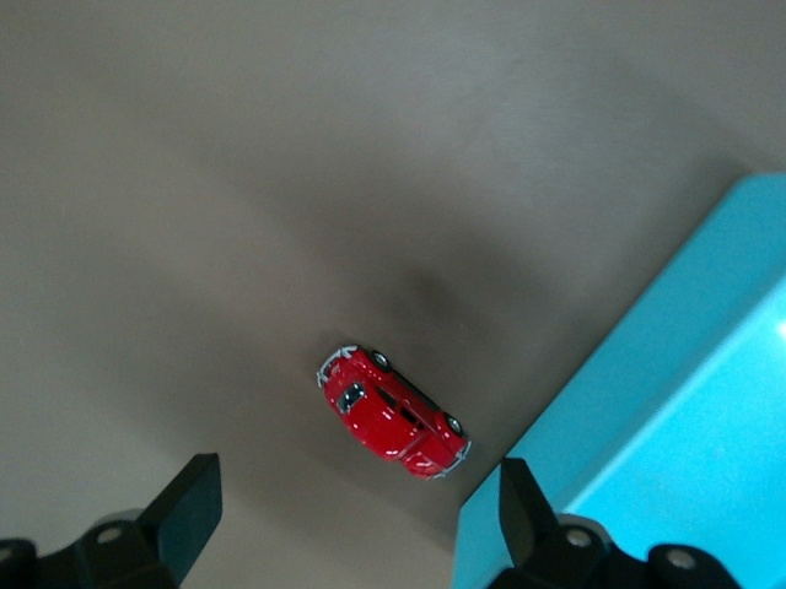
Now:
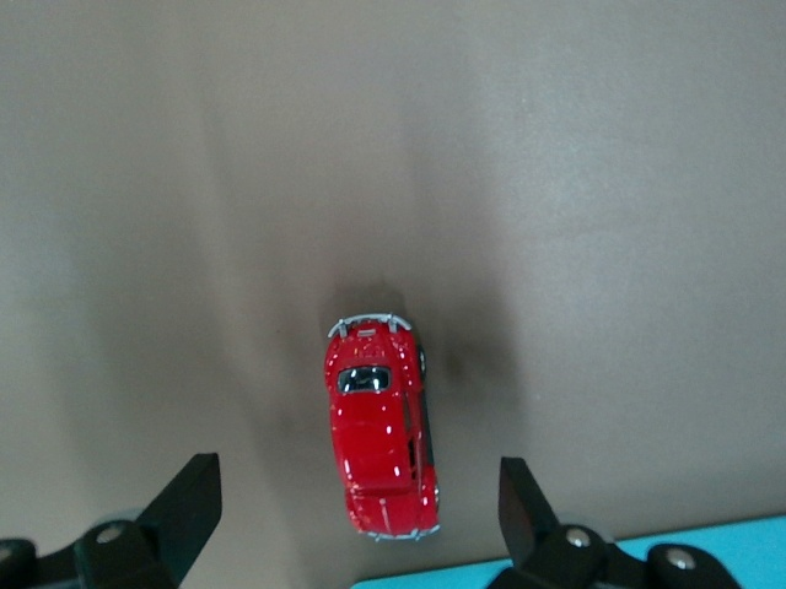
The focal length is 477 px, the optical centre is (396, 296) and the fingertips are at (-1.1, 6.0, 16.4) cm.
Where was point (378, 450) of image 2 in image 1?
[391, 429]
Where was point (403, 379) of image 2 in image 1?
[372, 381]
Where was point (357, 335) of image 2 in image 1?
[332, 374]
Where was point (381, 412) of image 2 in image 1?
[374, 408]
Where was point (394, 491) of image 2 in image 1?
[419, 443]
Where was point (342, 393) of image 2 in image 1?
[347, 412]
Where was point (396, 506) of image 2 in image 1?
[430, 450]
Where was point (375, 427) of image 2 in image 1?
[378, 419]
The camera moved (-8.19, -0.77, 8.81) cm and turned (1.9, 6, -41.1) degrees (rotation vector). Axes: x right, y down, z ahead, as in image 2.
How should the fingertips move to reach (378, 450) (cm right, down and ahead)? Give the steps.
Same point in image 1: (391, 429)
Lens distortion: small
With the camera's turn undone = (391, 429) rotated by (-1.9, -6, 41.1) degrees = (250, 393)
Parallax in x = 250 - 378 = -128 px
Pixels from centre = 250 - 396 = -146 px
Depth = (focal length * move right - pixels from centre * move ahead) / parallax = (477 * (-8.19) - (-146) * 8.81) / (-128) = (-3906.63 - (-1286.26)) / (-128) = -2620.37 / (-128) = 20.5 cm
Right of the camera = (x - centre x) * depth / focal length = (378 - 396) * 20.5 / 477 = -0.8 cm
Down from the camera = (y - centre y) * depth / focal length = (450 - 296) * 20.5 / 477 = 6.6 cm
From the fingertips = (right, down, depth) - fingertips = (-0.8, 6.6, 20.5) - (-1.1, 6.0, 16.4) = (0.3, 0.6, 4.1) cm
Would closing now pinch that exact spot? no
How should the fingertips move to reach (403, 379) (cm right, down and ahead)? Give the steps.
Same point in image 1: (372, 381)
Lens distortion: small
With the camera's turn undone = (372, 381) rotated by (-1.9, -6, 41.1) degrees = (269, 343)
Parallax in x = 269 - 403 = -134 px
Pixels from centre = 269 - 396 = -127 px
Depth = (focal length * move right - pixels from centre * move ahead) / parallax = (477 * (-8.19) - (-127) * 8.81) / (-134) = (-3906.63 - (-1118.87)) / (-134) = -2787.76 / (-134) = 20.8 cm
Right of the camera = (x - centre x) * depth / focal length = (403 - 396) * 20.8 / 477 = 0.3 cm
Down from the camera = (y - centre y) * depth / focal length = (379 - 296) * 20.8 / 477 = 3.6 cm
From the fingertips = (right, down, depth) - fingertips = (0.3, 3.6, 20.8) - (-1.1, 6.0, 16.4) = (1.4, -2.4, 4.4) cm
Would closing now pinch that exact spot? no
